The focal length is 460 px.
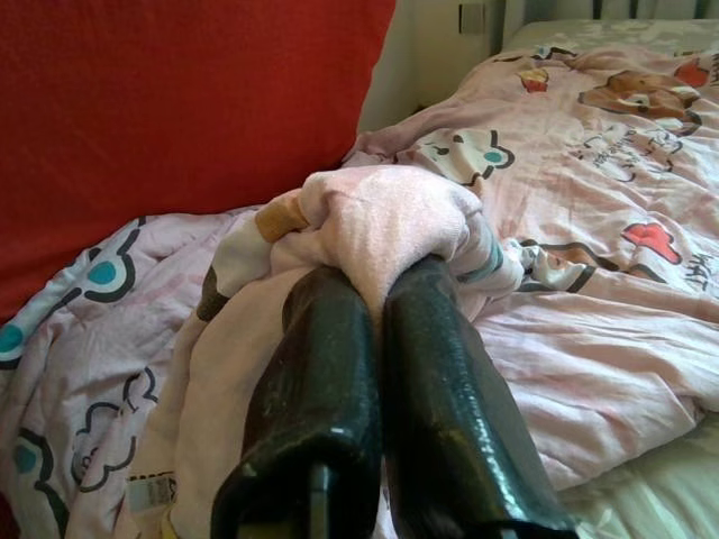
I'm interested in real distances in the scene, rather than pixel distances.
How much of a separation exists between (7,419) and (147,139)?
11.71 inches

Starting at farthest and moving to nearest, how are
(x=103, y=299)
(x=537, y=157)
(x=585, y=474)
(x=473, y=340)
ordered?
(x=537, y=157)
(x=103, y=299)
(x=585, y=474)
(x=473, y=340)

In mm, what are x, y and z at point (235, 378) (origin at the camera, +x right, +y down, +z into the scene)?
(-31, 30, 116)

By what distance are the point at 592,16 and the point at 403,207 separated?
1.439 m

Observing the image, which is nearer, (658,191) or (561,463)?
(561,463)

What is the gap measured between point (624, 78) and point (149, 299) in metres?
0.919

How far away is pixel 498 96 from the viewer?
870mm

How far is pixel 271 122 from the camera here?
0.577m

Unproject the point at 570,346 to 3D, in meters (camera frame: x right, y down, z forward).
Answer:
(0.201, 0.078, 0.420)

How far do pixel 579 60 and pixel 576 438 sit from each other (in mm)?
857

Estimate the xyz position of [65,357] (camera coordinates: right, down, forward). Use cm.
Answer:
(-27.1, 8.8, 41.7)

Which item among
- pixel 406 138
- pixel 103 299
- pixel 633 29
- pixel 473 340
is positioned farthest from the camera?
pixel 633 29

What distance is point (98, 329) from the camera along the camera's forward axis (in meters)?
0.429

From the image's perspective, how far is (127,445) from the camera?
0.393 m

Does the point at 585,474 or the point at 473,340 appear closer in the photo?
the point at 473,340

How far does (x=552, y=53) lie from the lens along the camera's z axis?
956 millimetres

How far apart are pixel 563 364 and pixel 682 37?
1007 mm

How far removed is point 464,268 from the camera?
12.5cm

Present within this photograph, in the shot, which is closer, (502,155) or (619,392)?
(619,392)

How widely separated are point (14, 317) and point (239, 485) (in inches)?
19.47

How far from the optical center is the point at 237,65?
18.66 inches

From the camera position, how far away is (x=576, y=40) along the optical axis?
42.43 inches

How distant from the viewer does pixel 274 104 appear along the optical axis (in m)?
0.561
